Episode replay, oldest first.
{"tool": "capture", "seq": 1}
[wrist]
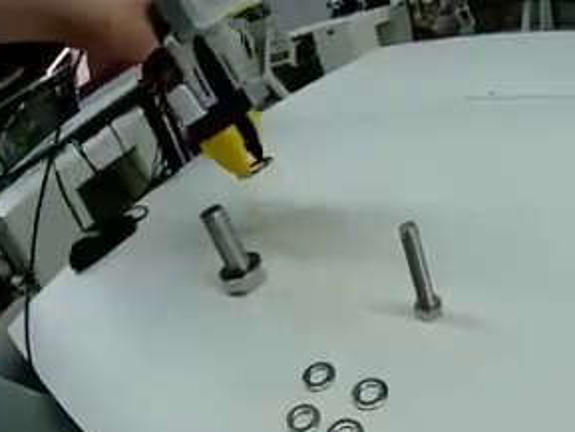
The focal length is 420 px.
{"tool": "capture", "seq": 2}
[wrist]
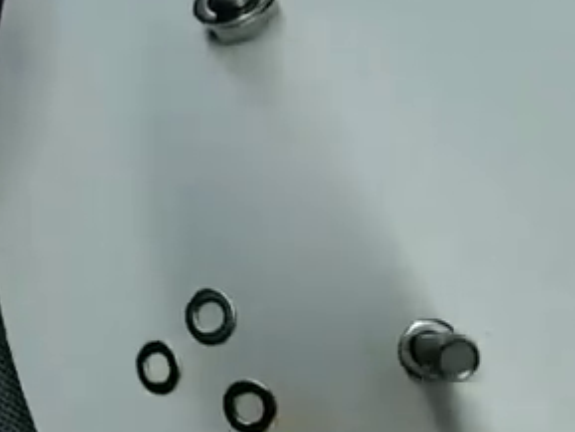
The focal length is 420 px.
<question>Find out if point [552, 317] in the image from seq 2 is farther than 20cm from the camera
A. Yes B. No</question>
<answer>B. No</answer>
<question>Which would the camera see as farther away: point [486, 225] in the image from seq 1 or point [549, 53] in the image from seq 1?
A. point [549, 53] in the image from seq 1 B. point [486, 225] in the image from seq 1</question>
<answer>A. point [549, 53] in the image from seq 1</answer>
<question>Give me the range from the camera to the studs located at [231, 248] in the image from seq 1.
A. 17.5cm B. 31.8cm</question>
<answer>B. 31.8cm</answer>
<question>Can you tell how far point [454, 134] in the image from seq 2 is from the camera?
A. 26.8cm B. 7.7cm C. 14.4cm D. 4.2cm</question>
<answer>C. 14.4cm</answer>
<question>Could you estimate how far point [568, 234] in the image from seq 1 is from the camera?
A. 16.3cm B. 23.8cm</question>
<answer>B. 23.8cm</answer>
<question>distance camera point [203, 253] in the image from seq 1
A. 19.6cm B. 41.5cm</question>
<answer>B. 41.5cm</answer>
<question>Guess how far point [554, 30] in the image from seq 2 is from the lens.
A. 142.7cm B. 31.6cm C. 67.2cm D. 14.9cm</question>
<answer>D. 14.9cm</answer>
